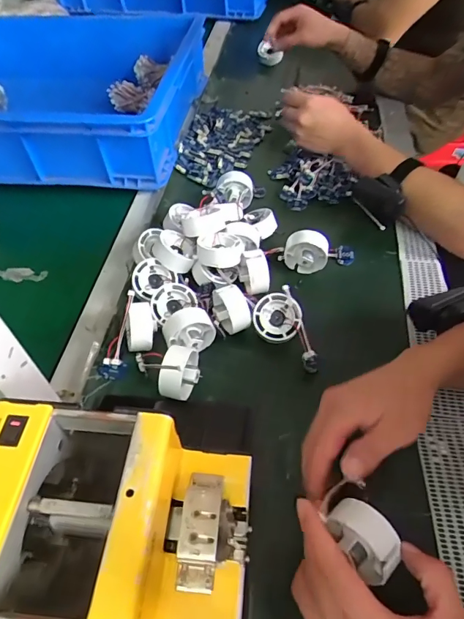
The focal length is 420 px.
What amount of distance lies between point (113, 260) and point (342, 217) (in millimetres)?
339

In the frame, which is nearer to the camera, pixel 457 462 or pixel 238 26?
pixel 457 462

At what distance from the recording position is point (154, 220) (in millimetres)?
616

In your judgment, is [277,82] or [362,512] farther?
[277,82]

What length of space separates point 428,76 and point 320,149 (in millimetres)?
311

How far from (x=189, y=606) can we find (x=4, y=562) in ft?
0.390

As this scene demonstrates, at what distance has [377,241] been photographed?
60.0 centimetres

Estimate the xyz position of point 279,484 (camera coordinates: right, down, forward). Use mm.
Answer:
(43, 161, 389)

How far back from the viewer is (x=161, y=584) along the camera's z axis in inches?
10.91

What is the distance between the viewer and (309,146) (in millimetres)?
661

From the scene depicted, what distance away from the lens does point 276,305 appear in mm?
488

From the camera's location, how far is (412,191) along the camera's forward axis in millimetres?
561

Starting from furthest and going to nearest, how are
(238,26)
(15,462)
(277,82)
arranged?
(238,26) → (277,82) → (15,462)

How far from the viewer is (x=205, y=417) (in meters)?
0.446

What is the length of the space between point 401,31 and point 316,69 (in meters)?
0.265

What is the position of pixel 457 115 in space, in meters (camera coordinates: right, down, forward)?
(0.596, -0.513, 1.117)

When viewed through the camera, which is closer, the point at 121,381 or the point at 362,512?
the point at 362,512

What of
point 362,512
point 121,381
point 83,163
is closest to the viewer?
point 362,512

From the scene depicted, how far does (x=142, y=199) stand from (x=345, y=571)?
0.556m

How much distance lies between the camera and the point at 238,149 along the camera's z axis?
29.27 inches

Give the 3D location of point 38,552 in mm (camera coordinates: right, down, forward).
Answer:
(-140, 176, 307)

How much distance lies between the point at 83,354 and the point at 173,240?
180mm

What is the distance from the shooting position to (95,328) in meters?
0.502
